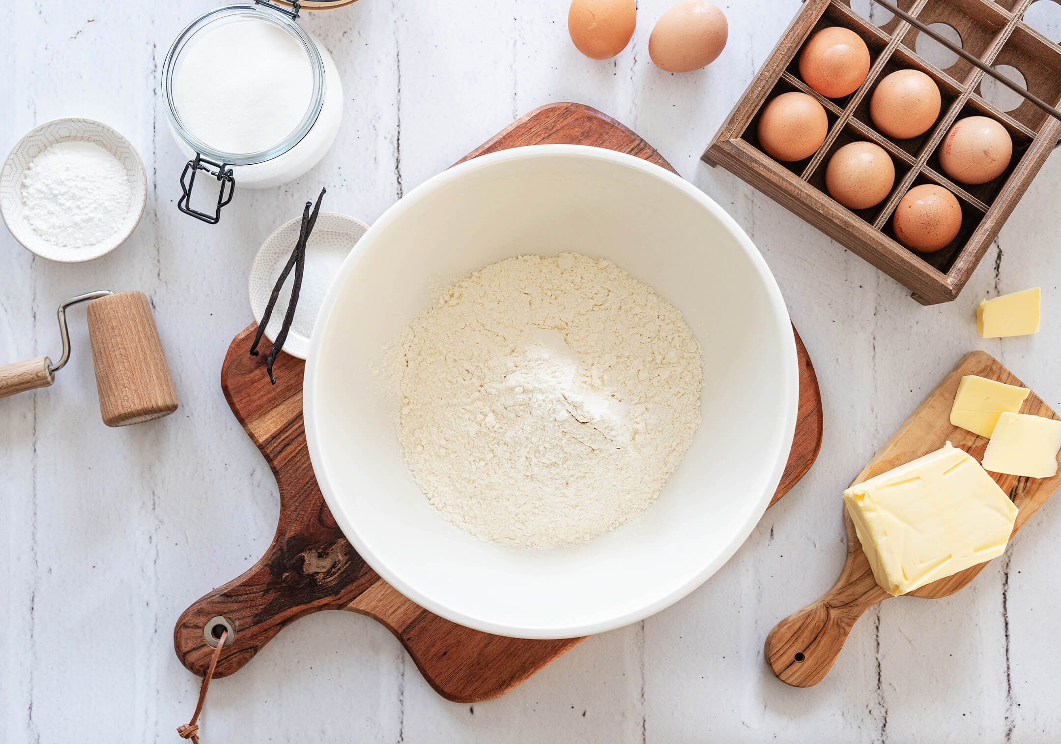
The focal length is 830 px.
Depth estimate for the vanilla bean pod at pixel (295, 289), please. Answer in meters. 0.540 m
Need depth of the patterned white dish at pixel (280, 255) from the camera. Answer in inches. 22.6 in
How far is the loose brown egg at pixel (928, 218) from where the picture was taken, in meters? 0.555 m
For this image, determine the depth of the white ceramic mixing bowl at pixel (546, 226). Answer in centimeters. 56.4 cm
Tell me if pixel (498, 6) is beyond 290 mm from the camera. Yep
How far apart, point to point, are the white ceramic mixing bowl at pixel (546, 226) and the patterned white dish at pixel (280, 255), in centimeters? 18.5 cm
